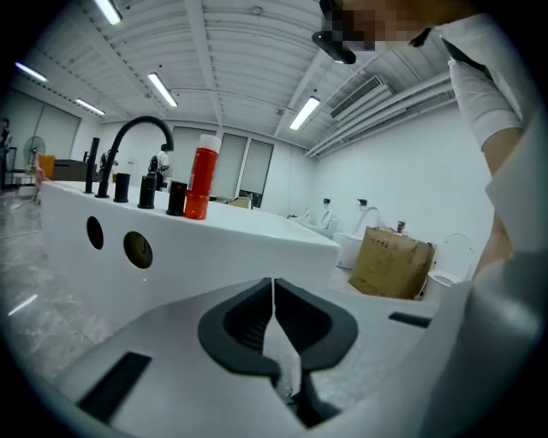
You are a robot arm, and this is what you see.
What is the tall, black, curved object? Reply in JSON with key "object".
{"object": "faucet"}

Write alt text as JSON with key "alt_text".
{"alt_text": "Fisheye view past black gripper jaws of a bright white room with bathroom fixtures, a person leaning in at the right and strip lights overhead."}

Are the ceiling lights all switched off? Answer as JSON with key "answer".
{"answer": "no"}

So how far away from us is the spot at pixel [305, 127] in this picture (m)?
3.11 m

Range to the white bathtub at [181, 249] (m)?
0.29 m

